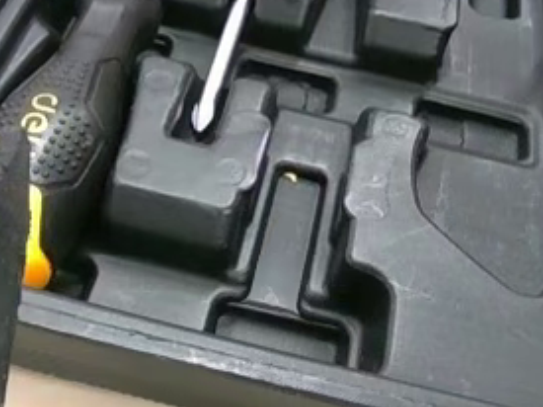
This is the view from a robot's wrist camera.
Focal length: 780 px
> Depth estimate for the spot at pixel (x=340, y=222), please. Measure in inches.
That's 6.4 inches.
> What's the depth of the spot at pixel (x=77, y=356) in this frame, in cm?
Its depth is about 13.3 centimetres.
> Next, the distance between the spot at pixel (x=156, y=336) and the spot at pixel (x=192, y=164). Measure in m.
~0.044 metres
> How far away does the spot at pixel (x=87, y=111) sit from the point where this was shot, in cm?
It's about 15.6 centimetres away.
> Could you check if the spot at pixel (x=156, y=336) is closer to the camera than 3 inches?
No.
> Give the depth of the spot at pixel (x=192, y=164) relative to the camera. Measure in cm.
Roughly 16.0 centimetres.
